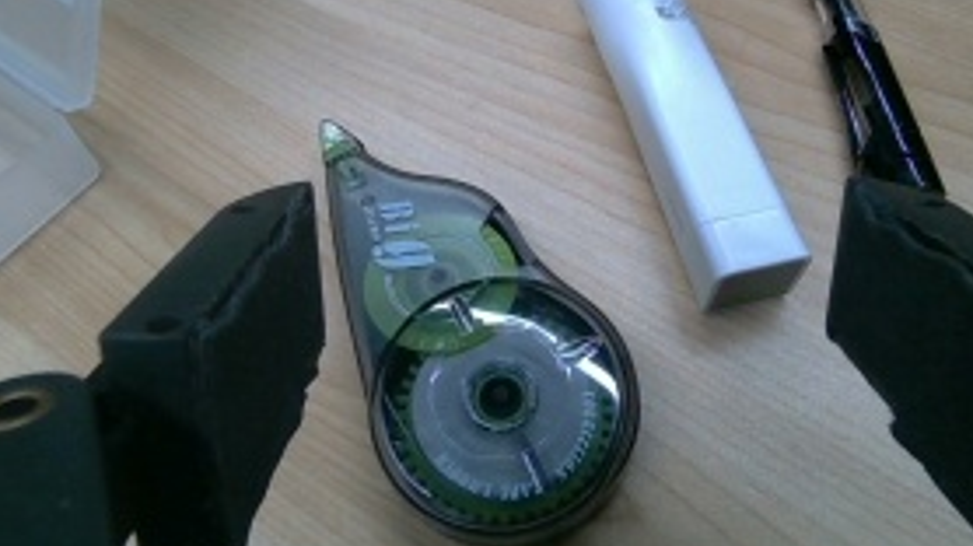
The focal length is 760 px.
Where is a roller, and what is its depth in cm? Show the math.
Pixel: (488, 365)
Opposite edges: (457, 185), (532, 541)
Span in the image = √((532 - 457)² + (541 - 185)²) = 364 px
Real span ≈ 7.1 cm
Depth = focal length × real span / span in the image = 760 × 7.1 / 364 = 14.8 cm
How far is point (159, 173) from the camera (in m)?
0.185
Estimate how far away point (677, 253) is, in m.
0.167
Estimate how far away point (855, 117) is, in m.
0.179
